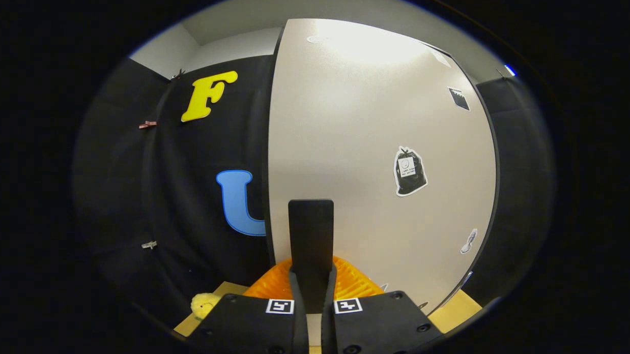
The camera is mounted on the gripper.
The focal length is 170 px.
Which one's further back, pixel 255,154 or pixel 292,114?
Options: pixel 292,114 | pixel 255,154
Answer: pixel 255,154
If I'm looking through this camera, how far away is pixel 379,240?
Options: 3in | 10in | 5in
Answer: 5in
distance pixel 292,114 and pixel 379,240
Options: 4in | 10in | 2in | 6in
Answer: 6in
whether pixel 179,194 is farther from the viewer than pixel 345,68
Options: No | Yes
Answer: Yes
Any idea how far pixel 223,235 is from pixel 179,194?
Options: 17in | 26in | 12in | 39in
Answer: 12in
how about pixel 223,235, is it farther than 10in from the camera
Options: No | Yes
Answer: Yes
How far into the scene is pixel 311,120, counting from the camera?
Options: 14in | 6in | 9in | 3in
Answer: 6in
